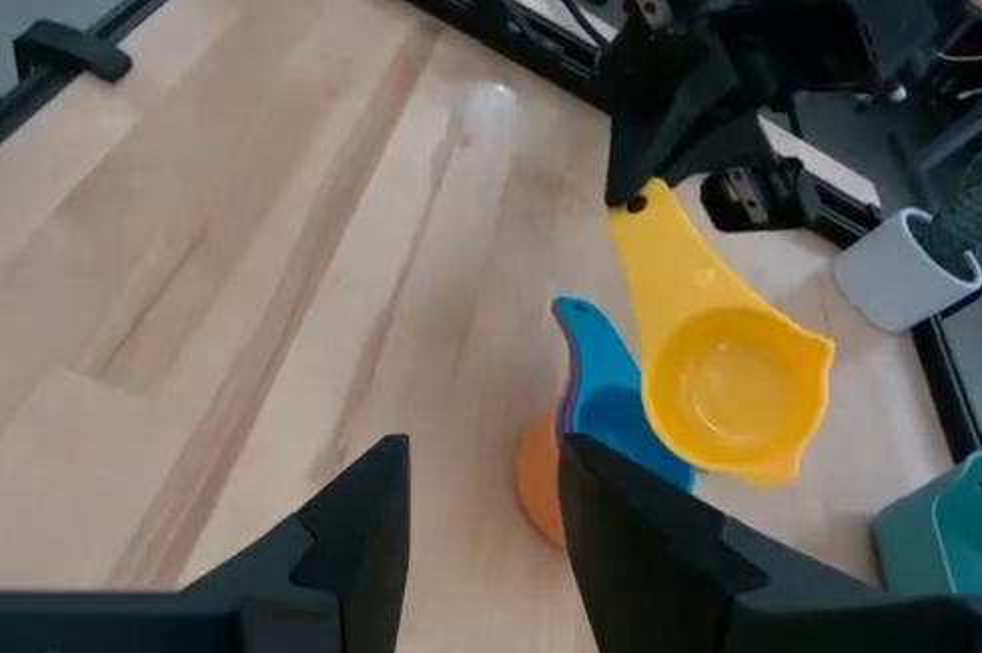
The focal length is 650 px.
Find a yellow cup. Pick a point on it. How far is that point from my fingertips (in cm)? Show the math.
Where the fingertips would meet: pixel (481, 458), depth ~ 10.9 cm
Yellow cup: pixel (734, 361), depth ~ 24.8 cm
Ahead = object depth - fingertip depth = 24.8 - 10.9 = 13.9 cm
Right of the fingertips ~ 11.0 cm
Down from the fingertips ~ -1.3 cm
Total distance = sqrt(ahead**2 + right**2 + down**2) = sqrt(13.9**2 + 11.0**2 + (-1.3)**2) = 17.8 cm
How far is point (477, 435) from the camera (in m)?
0.356
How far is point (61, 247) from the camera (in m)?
0.319
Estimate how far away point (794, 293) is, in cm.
56.9
